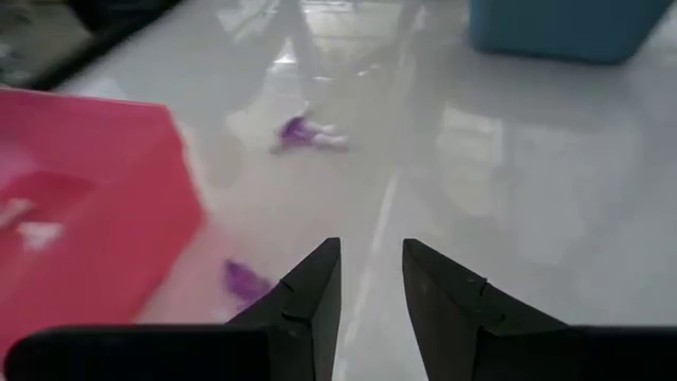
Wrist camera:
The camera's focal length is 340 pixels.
1. How far should you strafe to line up with the pink bin at pixel (92, 149)?
A: left by 16.5cm
B: right by 16.5cm
A
2. Left or right: which way must the jaws travel to line up with the blue bin at pixel (593, 31)?
A: left
B: right
B
3. In the picture from the camera on the wrist, what's the up/down difference between the pink bin at pixel (92, 149) and the gripper's direction line in cm?
Up by 0.9cm.
4. Give the depth of the pink bin at pixel (92, 149) relative to the camera.
A: 34.3cm
B: 21.1cm
C: 55.8cm
D: 90.8cm
B
5. By how much should the gripper move forward to bring its tips level with the blue bin at pixel (593, 31)?
A: 18.9cm
B: 37.1cm
A
